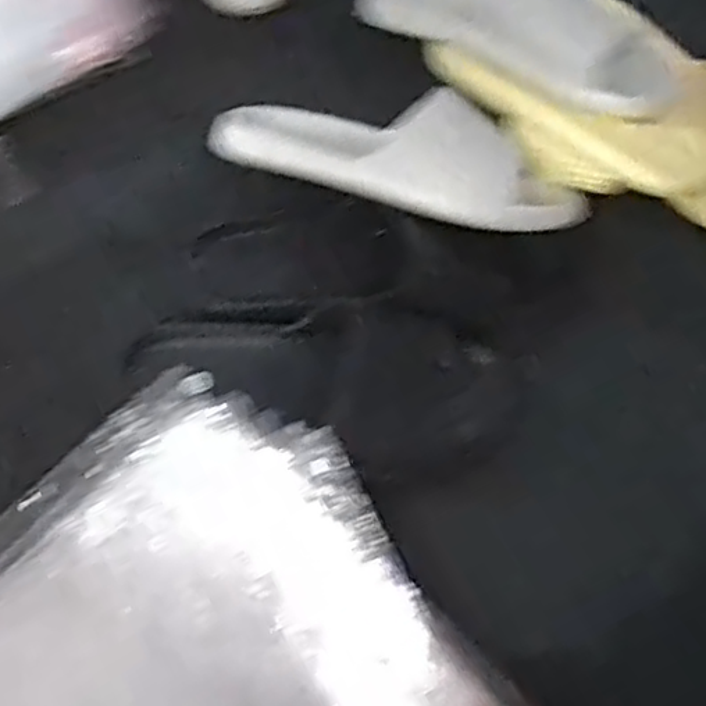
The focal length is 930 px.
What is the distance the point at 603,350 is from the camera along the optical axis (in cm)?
67.9

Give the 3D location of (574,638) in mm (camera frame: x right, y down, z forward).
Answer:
(135, 173, 616)

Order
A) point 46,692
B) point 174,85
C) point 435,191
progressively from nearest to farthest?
point 46,692
point 435,191
point 174,85

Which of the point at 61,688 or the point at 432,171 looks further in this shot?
the point at 432,171

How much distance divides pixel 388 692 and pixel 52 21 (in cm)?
53.3

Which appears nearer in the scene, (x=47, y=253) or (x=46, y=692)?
(x=46, y=692)

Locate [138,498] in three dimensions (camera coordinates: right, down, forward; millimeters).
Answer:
(-126, 82, 546)

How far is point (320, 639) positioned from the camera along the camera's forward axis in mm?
554

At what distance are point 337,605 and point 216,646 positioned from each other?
72 millimetres

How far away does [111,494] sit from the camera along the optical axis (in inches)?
21.48

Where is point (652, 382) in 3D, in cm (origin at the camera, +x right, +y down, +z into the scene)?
(21.7, 1.8, 70.3)

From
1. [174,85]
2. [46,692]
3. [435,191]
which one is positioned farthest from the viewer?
[174,85]

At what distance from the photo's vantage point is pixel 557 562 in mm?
632

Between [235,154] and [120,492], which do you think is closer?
[120,492]

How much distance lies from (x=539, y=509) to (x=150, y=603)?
25.9 centimetres

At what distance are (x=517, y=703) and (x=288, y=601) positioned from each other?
0.464ft

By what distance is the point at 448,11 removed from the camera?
720 millimetres

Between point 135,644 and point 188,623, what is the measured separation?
0.100 ft

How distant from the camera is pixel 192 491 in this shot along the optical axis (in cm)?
55.4

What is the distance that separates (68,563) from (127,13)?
16.32 inches

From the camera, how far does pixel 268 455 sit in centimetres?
56.4

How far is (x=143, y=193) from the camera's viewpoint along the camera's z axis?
67.0 centimetres

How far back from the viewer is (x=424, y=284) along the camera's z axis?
0.651 m
